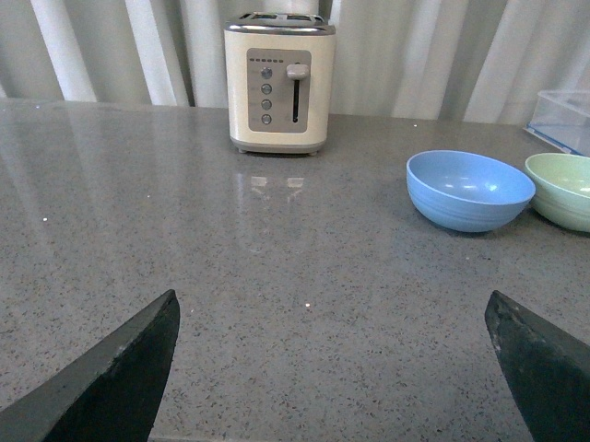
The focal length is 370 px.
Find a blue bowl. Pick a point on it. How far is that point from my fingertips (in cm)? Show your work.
Where the fingertips would meet: pixel (327, 304), depth ≈ 10.2 cm
Blue bowl: pixel (469, 189), depth ≈ 46.1 cm
Forward = object depth - fingertip depth = 46.1 - 10.2 = 35.9 cm
Right of the fingertips ≈ 21.1 cm
Down from the fingertips ≈ -6.8 cm
Distance = sqrt(forward^2 + right^2 + down^2) = sqrt(35.9^2 + 21.1^2 + (-6.8)^2) = 42.2 cm
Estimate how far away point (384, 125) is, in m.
0.730
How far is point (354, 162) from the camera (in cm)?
56.4
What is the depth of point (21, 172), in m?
0.492
